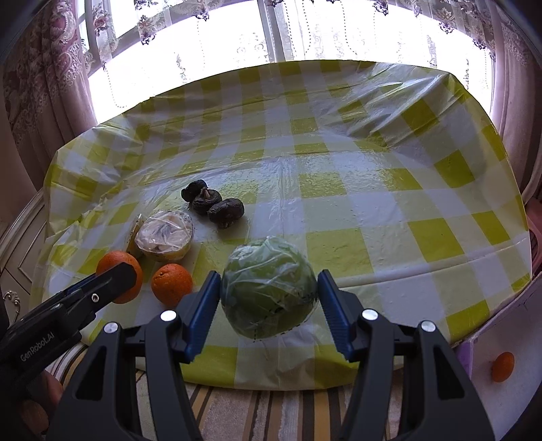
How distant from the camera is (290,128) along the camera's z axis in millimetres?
423

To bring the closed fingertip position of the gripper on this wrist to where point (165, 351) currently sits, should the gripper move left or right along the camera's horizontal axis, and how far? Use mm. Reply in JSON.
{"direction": "left", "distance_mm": 37}

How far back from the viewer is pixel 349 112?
1.257 feet

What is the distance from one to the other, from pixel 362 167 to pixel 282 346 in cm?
26.2

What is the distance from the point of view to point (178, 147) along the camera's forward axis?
48.0 centimetres

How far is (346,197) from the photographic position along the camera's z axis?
238 mm

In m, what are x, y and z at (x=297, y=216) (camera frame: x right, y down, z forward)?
(0.031, -0.008, 0.229)

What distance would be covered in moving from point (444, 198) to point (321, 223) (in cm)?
18.3

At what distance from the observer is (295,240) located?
205 mm

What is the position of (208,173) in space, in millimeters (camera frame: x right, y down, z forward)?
(-107, -88, 346)

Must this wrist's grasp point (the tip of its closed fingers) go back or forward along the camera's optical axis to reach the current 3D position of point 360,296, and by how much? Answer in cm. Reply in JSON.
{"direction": "forward", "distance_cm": 2.0}

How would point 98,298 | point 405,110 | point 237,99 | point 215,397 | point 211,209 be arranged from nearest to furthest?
1. point 98,298
2. point 215,397
3. point 211,209
4. point 405,110
5. point 237,99

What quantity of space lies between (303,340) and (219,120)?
51.9 centimetres

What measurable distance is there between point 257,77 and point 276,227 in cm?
47.9

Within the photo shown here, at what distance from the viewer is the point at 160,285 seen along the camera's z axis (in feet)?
0.509

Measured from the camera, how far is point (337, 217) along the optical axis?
0.216 meters

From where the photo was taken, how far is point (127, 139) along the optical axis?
1.548ft

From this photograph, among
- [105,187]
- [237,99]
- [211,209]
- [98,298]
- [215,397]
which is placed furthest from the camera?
[237,99]

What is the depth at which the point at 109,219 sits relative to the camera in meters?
0.311

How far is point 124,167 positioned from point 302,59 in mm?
610

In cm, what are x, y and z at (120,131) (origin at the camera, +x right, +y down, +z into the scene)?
(-44.8, -27.7, 46.3)

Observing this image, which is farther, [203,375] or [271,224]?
[271,224]

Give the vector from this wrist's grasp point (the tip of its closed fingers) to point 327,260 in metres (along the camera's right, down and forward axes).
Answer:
(0.051, -0.004, 0.052)

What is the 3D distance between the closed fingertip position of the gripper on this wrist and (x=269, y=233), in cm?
9.3

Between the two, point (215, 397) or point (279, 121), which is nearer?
point (215, 397)

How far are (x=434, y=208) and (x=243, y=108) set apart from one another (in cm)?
48.1

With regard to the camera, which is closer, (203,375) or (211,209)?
(203,375)
